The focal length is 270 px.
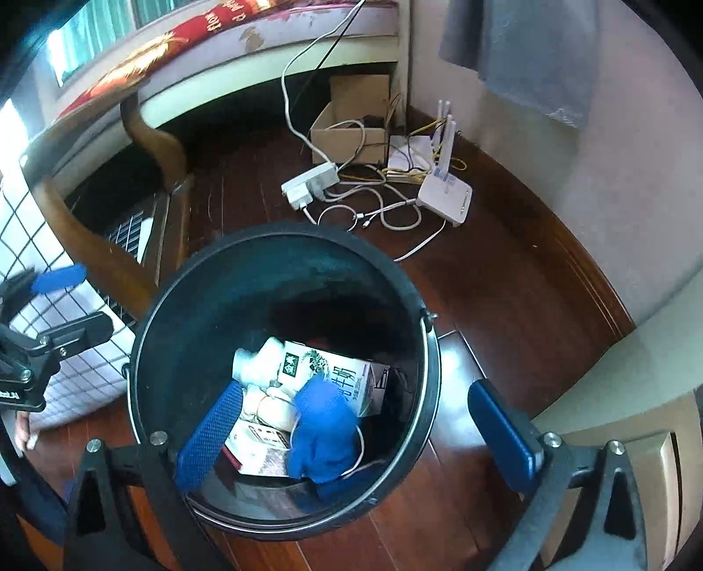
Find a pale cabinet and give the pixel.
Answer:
(623,387)

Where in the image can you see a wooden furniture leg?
[110, 254]

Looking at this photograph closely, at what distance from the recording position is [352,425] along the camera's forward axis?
0.234 meters

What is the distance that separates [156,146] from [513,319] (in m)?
0.875

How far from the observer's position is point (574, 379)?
353 mm

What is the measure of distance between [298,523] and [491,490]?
1.104 ft

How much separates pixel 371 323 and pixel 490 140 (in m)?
0.599

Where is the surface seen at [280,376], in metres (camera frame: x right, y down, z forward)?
(-0.088, 0.087, 0.304)

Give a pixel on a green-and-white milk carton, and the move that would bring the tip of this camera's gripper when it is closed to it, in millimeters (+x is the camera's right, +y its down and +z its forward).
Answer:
(333, 374), offset (-21, 32, 126)

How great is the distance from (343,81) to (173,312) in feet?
2.750

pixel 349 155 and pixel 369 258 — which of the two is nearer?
pixel 369 258

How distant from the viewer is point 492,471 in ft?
1.004

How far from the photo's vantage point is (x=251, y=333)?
0.307 meters

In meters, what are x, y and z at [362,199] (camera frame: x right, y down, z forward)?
(0.018, -0.238, 0.581)

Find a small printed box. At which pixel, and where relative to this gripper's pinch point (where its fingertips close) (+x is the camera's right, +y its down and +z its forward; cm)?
(259,444), offset (-9.0, 9.6, 8.9)

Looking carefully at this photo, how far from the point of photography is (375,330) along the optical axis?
26.6cm

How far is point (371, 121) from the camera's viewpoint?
71.1 cm

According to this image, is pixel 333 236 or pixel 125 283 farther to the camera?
pixel 125 283

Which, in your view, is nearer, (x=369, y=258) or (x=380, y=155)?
(x=369, y=258)

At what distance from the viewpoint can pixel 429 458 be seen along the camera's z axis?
12.90 inches

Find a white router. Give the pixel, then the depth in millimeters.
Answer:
[444, 197], 524 millimeters

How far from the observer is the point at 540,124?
1.182 feet

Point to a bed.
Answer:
(263, 39)
